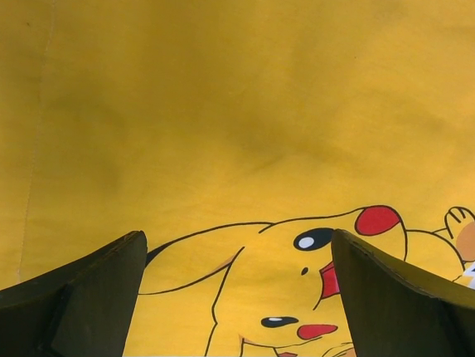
Is the gripper pointing at the cloth near (x=215, y=120) tightly enough, meaning within 1.3 centimeters? Answer: no
Would a 8 centimeters advance of the TCP along its approach vector fall short of the cloth near (x=215, y=120)? Answer: no
